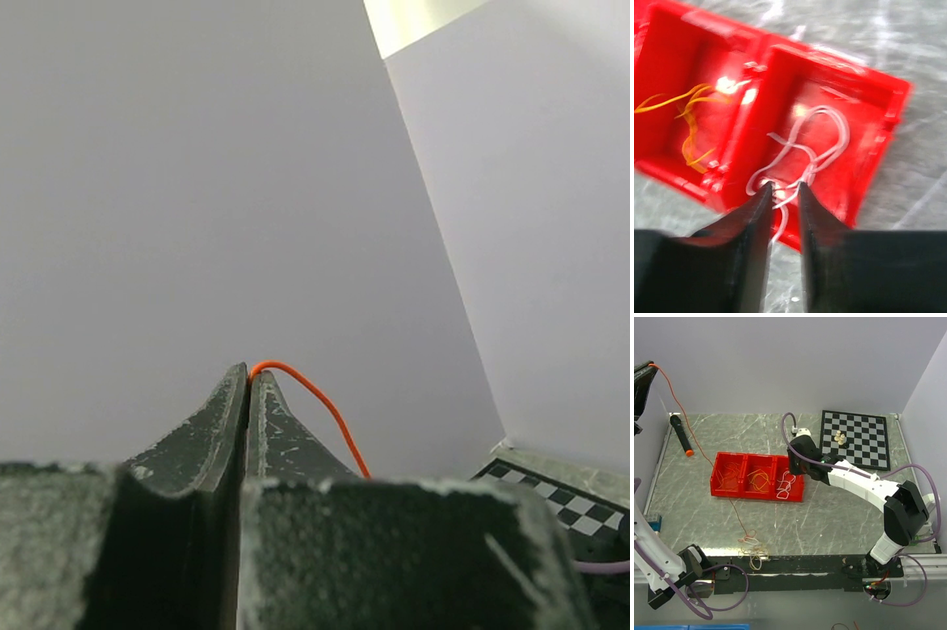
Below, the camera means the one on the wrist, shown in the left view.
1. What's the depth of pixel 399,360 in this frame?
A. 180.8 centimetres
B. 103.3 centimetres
B
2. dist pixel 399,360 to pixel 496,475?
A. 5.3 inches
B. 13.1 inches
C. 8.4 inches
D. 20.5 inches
B
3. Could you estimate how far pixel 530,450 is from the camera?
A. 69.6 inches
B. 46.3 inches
B
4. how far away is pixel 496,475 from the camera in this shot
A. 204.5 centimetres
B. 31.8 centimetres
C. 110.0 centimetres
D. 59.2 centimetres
C
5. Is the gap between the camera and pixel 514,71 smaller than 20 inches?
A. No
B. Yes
A
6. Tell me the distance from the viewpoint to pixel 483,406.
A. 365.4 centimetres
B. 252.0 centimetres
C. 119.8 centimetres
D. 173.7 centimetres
C
